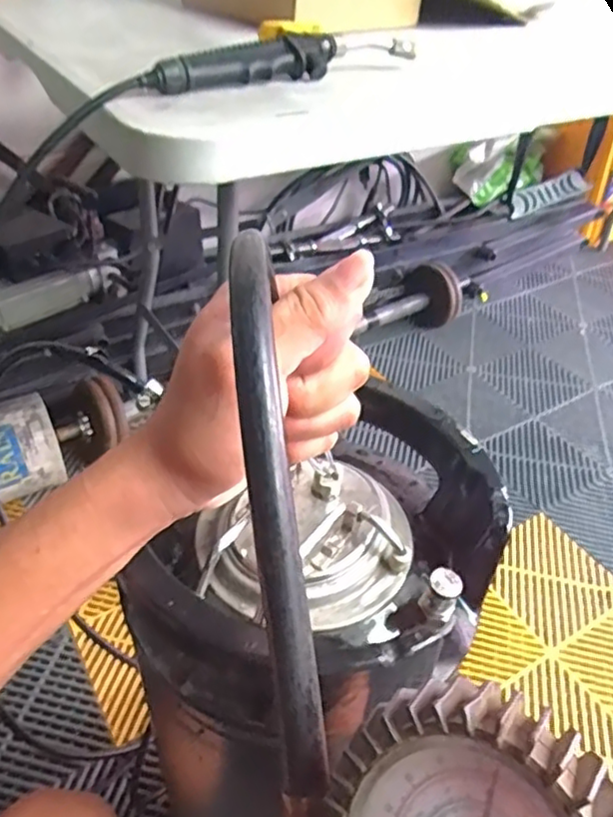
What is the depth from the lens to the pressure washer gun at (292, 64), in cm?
59.1
